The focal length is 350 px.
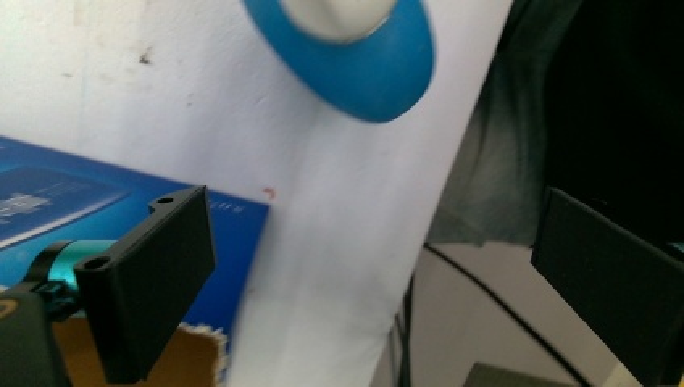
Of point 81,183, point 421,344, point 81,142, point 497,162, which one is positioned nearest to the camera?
point 81,183

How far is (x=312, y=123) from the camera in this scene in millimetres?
286

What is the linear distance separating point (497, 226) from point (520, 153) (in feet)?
0.305

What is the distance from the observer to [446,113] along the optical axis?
0.294 metres

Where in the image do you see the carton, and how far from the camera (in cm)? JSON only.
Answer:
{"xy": [121, 200], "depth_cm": 22.4}

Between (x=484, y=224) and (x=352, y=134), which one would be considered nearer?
(x=352, y=134)

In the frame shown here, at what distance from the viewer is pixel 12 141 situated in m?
0.262

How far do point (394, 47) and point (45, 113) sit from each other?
0.284m

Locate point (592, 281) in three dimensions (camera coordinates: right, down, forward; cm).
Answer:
(5.7, 2.0, 8.0)

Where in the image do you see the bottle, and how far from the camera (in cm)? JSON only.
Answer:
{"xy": [363, 73], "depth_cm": 12.1}

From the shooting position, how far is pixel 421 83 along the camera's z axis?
0.134 m

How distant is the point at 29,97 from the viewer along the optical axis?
260 millimetres

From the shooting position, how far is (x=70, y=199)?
0.668 ft

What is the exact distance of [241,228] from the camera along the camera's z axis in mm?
239

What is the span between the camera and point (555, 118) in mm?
383

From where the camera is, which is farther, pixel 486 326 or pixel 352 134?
pixel 486 326

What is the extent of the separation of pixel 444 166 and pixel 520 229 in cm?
19.9

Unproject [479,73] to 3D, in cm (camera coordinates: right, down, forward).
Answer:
(11.3, -9.9, 28.7)

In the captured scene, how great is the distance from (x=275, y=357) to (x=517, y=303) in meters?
1.100
